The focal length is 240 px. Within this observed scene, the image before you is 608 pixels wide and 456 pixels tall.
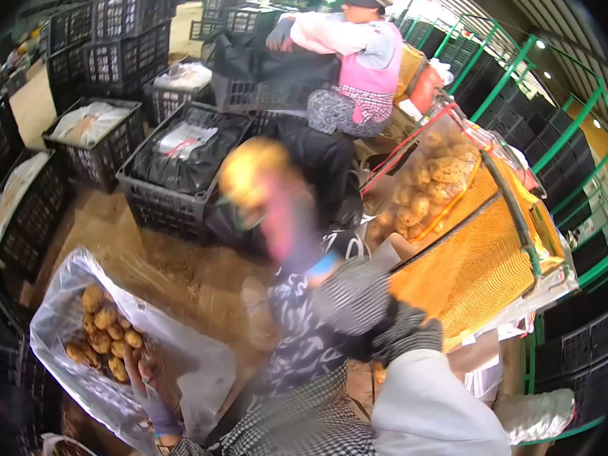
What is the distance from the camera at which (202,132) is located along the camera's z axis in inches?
30.71

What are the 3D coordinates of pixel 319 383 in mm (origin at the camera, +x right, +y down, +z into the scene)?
(30, 294, 373)

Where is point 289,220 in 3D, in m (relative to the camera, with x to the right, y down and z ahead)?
(-0.018, -0.009, 0.284)

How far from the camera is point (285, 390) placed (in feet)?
1.179

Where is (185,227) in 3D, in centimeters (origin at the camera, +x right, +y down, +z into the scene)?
(-41.5, -0.5, 75.2)

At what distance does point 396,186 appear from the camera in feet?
2.307

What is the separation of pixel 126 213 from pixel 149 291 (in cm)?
36.8

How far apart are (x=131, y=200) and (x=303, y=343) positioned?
2.473 ft

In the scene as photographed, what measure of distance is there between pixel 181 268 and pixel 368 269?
69.8 centimetres

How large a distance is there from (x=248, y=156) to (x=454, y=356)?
1074 millimetres

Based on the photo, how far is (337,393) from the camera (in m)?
0.383

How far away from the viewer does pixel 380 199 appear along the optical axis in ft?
2.508

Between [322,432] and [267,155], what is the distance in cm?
45.9

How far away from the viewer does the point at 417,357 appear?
228 millimetres

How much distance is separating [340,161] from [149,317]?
84.7cm

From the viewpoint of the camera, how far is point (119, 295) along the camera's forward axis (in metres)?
0.411

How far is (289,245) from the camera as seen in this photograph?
28.9 cm

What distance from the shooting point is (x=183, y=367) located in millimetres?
588
